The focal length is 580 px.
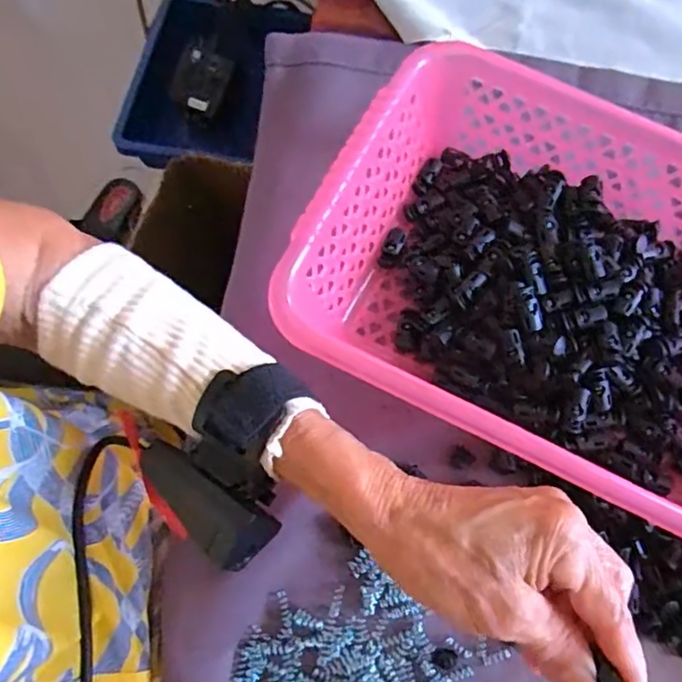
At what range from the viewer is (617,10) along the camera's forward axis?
466 millimetres

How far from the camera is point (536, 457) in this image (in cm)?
28.7

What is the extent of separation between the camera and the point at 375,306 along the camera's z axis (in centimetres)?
39.6

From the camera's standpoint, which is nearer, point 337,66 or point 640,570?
point 640,570

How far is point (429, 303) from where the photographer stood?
1.228 feet

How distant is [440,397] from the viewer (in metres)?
0.299

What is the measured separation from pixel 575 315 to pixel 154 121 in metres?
0.654

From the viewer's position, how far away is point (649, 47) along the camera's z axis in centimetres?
45.1

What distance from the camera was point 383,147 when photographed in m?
0.359

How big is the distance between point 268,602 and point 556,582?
191 millimetres

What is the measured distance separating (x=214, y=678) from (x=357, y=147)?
1.024 feet

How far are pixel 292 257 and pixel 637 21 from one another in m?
0.371

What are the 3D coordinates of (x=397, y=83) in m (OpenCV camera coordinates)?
(0.036, -0.154, 0.355)

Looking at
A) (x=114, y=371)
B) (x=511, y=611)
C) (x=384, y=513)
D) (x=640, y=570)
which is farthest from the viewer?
(x=640, y=570)

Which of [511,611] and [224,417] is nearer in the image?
[511,611]

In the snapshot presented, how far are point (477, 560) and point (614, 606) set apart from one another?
0.057 meters

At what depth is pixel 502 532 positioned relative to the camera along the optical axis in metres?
0.214

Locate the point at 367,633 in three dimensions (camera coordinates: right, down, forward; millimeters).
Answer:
(16, 170, 328)

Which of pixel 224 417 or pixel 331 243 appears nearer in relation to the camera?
pixel 224 417

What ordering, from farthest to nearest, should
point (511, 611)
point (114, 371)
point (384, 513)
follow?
1. point (114, 371)
2. point (384, 513)
3. point (511, 611)

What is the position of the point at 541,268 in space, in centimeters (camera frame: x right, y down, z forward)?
(12.7, -4.5, 35.2)

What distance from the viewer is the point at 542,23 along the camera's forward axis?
459mm

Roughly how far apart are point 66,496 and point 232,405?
0.140 meters
